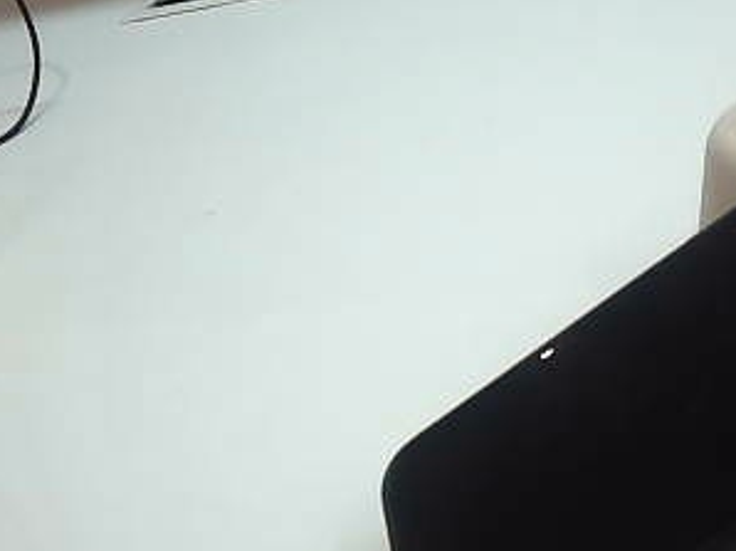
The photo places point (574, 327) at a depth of 27.0 centimetres.
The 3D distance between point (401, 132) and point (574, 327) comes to 24.4 centimetres.
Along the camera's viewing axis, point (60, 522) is 35.4 centimetres out.
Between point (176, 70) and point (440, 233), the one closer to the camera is point (440, 233).
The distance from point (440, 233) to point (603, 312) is 15.3 centimetres.
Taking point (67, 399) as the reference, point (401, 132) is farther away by 8.8 centimetres.
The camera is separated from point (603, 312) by 26.7 centimetres.
